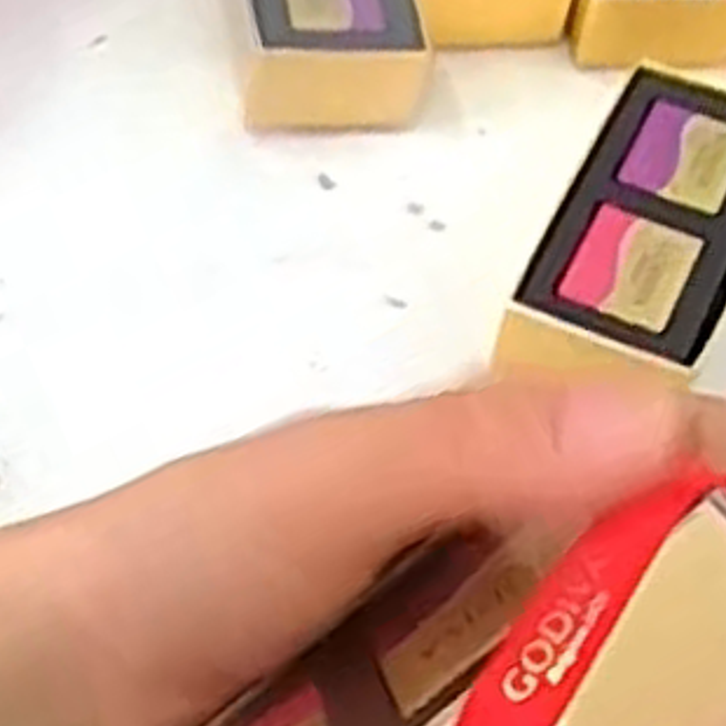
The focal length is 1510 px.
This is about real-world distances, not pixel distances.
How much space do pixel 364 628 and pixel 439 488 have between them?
4.0 centimetres

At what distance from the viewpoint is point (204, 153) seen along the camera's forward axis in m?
0.497

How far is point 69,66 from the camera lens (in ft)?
1.678

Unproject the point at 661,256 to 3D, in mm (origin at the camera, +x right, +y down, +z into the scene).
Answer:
(85, -30, 444)

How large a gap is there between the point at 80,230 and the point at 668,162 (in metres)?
0.180

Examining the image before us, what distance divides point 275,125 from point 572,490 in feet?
1.035

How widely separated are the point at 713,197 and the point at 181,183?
0.538 ft

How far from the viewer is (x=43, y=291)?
45.5cm

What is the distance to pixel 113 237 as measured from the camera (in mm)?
472

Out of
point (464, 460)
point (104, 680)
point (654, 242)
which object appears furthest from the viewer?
point (654, 242)

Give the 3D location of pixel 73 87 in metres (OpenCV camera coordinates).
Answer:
(-0.097, -0.092, 0.507)

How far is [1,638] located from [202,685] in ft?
0.115

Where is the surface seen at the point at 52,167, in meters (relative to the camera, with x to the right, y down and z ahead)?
(-0.100, -0.063, 0.485)

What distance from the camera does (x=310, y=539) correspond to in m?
0.219

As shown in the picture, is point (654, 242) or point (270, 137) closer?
point (654, 242)

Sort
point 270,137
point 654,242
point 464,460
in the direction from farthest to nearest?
point 270,137 > point 654,242 > point 464,460

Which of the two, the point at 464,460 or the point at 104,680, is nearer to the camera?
the point at 464,460

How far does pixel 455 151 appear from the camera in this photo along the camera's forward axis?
506mm

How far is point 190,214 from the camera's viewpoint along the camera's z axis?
0.482 metres

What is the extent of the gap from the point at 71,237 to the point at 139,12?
10.6 centimetres

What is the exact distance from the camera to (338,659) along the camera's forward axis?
0.241 meters

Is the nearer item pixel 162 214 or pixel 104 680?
pixel 104 680

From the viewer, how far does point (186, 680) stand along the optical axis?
238 mm
